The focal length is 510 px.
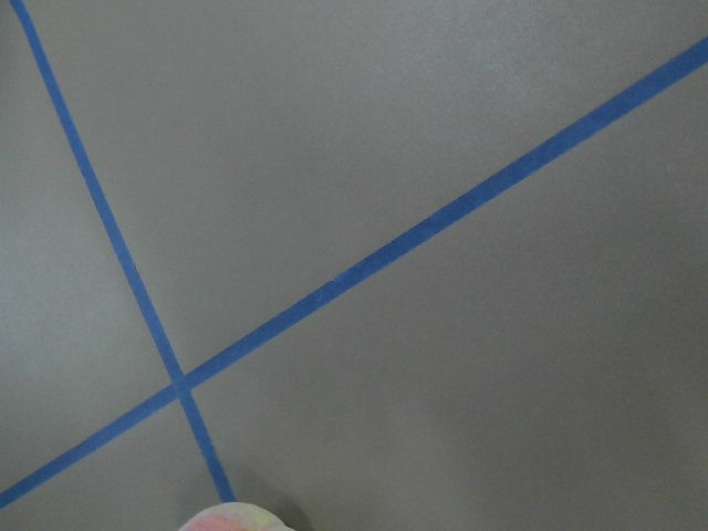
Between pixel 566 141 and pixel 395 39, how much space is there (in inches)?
4.26

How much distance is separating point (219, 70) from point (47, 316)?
0.697 ft

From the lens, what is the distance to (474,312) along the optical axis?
255 millimetres

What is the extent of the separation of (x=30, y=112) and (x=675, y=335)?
1.453 feet

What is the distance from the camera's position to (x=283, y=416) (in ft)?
0.947

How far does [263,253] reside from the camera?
0.988 ft

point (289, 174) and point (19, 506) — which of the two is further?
point (19, 506)

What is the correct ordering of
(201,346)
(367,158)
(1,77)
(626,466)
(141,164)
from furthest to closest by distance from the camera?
(1,77), (141,164), (201,346), (367,158), (626,466)

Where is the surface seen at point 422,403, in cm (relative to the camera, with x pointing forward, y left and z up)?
(26.1, -3.5, -7.1)

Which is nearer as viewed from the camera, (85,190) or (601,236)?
(601,236)

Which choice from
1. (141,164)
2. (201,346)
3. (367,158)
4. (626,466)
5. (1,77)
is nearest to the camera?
(626,466)

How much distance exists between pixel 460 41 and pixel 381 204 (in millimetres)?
94

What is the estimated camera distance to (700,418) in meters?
0.217

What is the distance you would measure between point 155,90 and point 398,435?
10.56 inches

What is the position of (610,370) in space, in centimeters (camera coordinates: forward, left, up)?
(23.1, -11.6, -4.8)

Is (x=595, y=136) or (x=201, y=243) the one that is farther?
(x=201, y=243)

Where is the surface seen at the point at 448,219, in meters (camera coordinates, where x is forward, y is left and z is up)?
(0.262, -0.048, 0.023)

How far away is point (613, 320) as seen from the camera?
231 millimetres

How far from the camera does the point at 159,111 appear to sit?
1.108 feet

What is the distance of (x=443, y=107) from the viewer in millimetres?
267

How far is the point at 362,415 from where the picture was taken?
0.272 meters

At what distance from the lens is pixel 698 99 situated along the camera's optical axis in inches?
8.85

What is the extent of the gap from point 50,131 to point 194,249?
16.2 cm
